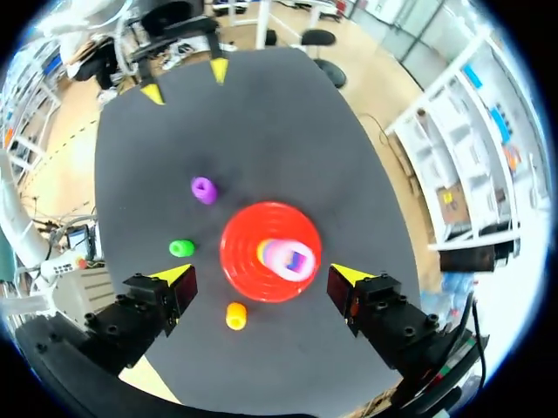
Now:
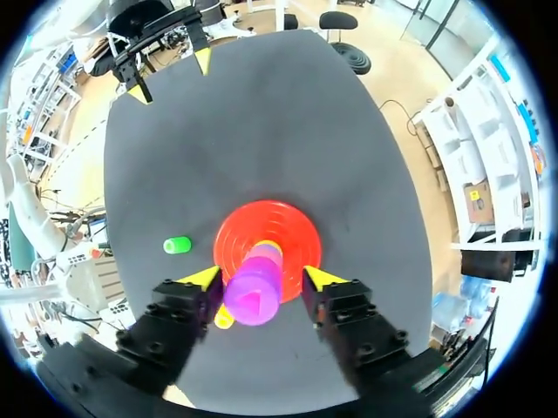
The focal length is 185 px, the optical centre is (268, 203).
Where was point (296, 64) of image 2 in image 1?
[290, 80]
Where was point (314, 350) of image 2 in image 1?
[317, 344]
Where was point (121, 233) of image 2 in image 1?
[117, 238]
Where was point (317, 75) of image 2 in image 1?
[309, 91]
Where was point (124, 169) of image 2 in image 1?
[118, 172]
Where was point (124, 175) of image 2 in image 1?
[118, 178]
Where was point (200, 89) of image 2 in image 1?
[204, 96]
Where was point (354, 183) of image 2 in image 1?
[343, 188]
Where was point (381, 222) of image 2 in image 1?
[368, 221]
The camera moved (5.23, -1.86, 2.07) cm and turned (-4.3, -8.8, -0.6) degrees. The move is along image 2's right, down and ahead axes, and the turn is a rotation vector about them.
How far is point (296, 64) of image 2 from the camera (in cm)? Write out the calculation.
Match in image 1: (290, 80)
Lens distortion: too large to triangulate
Estimated depth ≈ 33.4 cm
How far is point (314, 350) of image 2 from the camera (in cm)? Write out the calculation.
Match in image 1: (317, 344)
Lens distortion: too large to triangulate
Estimated depth ≈ 26.2 cm
